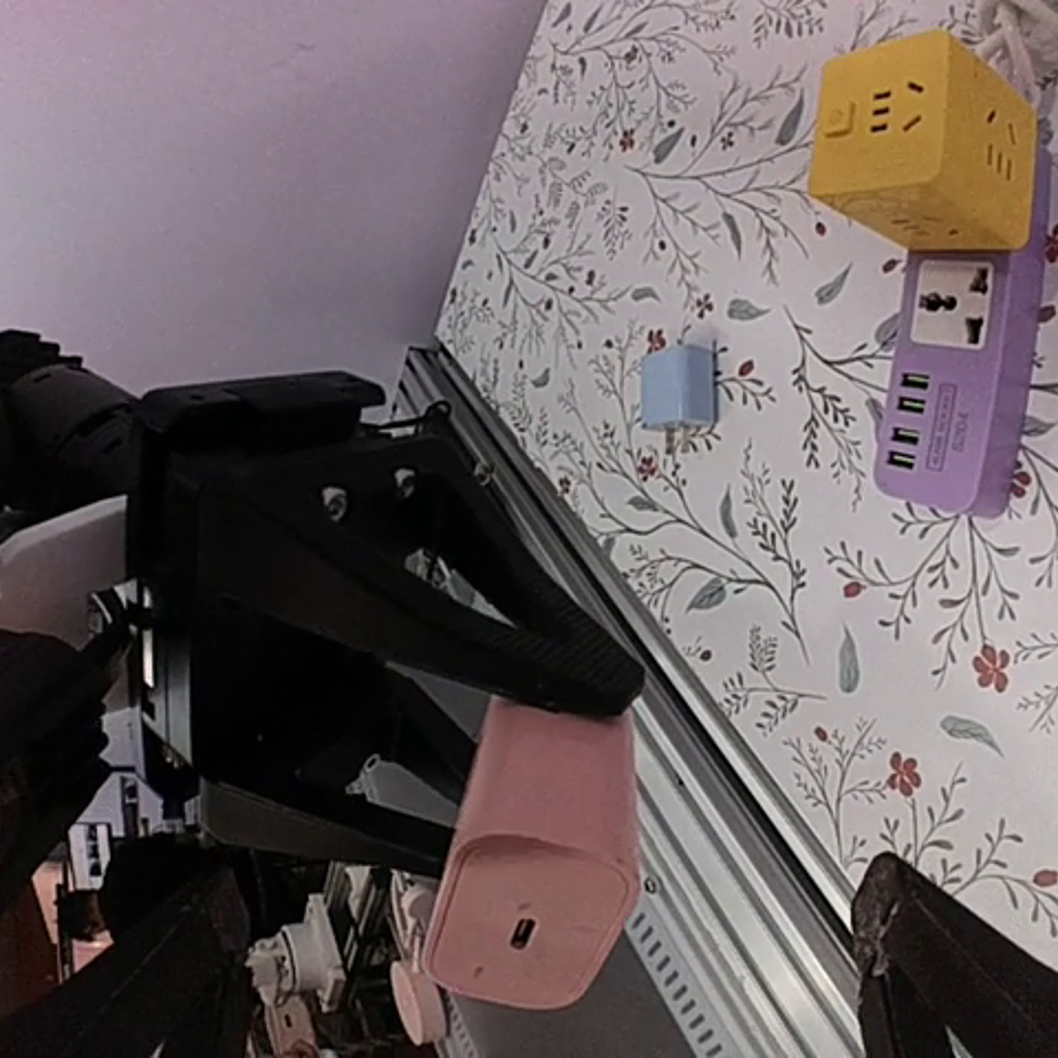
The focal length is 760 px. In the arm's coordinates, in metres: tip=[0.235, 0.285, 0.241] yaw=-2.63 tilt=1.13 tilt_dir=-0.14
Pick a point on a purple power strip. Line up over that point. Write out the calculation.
Purple power strip: at (962, 380)
Where the gripper would land: (600, 901)
Error right in the picture ≈ -0.037 m (measured parallel to the ground, though from here the point appears right of the landing spot)
Error up in the picture ≈ 0.124 m
Picture right, in the arm's axes = (cos(yaw), sin(yaw)) = (cos(-2.63), sin(-2.63)) = (-0.872, -0.490)
Picture up, in the arm's axes = (-sin(yaw), cos(yaw)) = (0.490, -0.872)
Move = error right × picture right + error up × picture up = -0.037 × (-0.872, -0.490) + 0.124 × (0.490, -0.872) = (0.093, -0.090) m
New position = tip + move = (0.235, 0.285) + (0.093, -0.090) = (0.328, 0.195) m
Length of the move = √(0.093² + (-0.090)²) = 0.129 m
Already lined up (within 0.02 m)? 0.129 ≥ 0.02, so no
